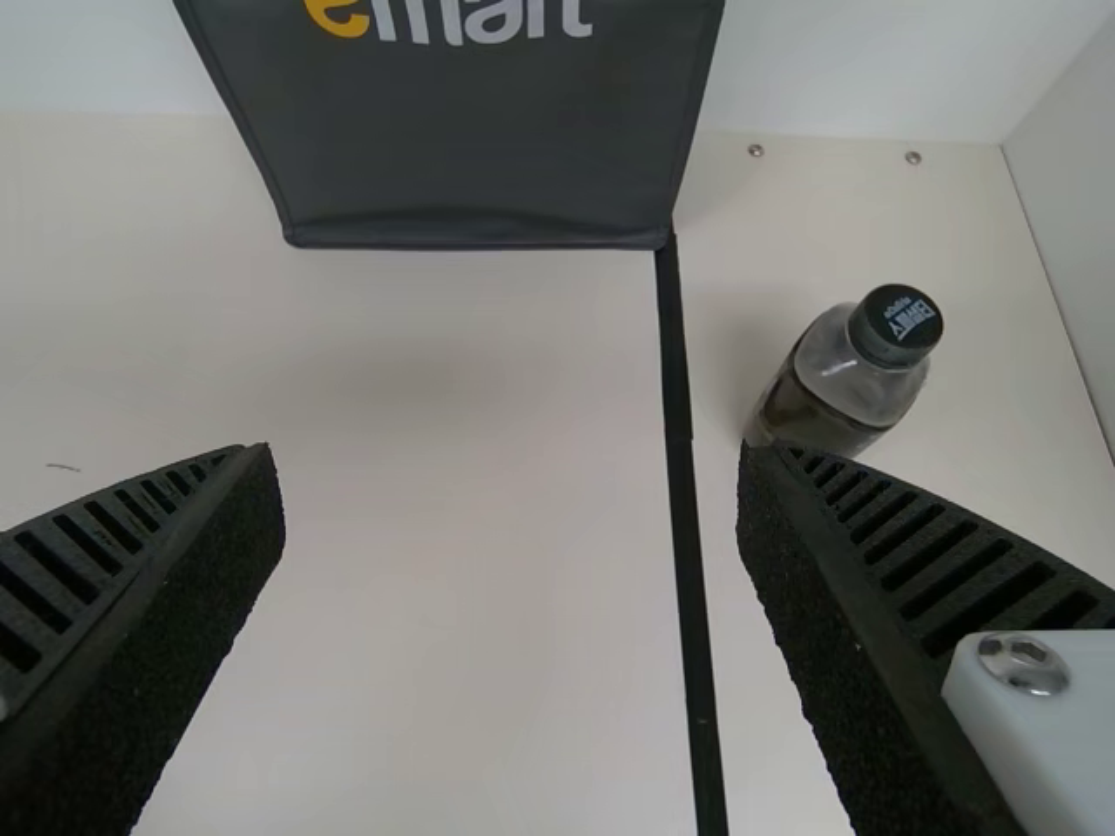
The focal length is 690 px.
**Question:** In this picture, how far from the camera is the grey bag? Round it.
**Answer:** About 42cm

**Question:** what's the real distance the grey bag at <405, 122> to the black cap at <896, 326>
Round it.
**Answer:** About 30cm

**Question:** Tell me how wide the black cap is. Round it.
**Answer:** About 4cm

